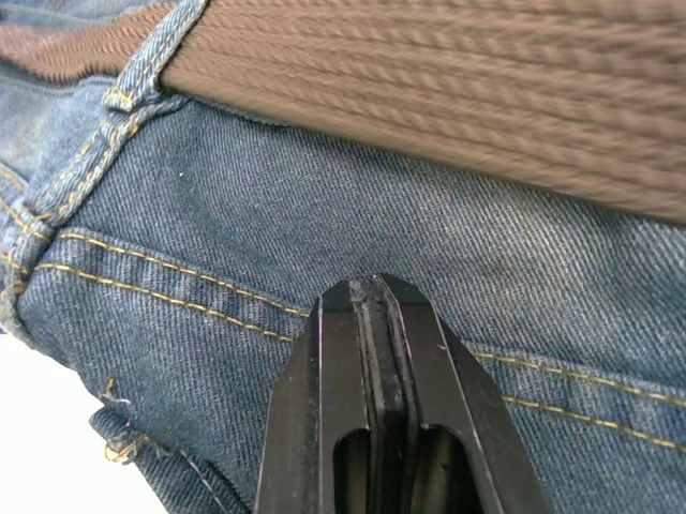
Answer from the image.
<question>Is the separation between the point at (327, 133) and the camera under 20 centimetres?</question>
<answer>yes</answer>
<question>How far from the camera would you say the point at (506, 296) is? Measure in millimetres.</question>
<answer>88 millimetres</answer>
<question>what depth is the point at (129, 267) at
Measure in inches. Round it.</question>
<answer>4 inches</answer>
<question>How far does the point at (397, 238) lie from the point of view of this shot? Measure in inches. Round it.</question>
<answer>4 inches</answer>
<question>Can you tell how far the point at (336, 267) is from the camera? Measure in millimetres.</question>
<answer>100 millimetres</answer>
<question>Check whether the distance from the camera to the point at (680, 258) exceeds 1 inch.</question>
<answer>yes</answer>
